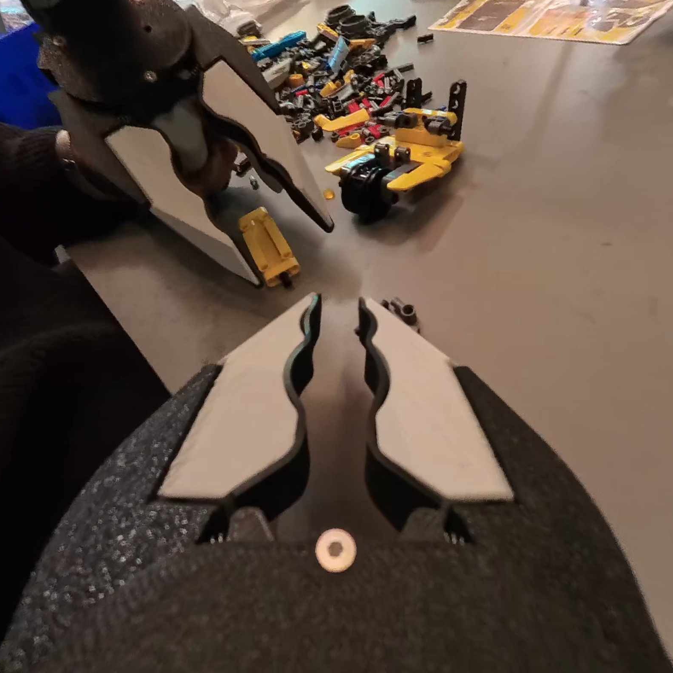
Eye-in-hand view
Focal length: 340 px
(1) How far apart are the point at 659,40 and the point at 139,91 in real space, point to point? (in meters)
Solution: 0.347 m
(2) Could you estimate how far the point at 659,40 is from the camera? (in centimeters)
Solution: 23.6 cm
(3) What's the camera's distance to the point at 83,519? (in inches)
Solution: 2.4 in
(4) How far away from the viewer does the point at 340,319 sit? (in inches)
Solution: 7.4 in
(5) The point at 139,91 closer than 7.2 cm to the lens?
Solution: no
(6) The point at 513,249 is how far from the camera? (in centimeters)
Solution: 18.1 cm
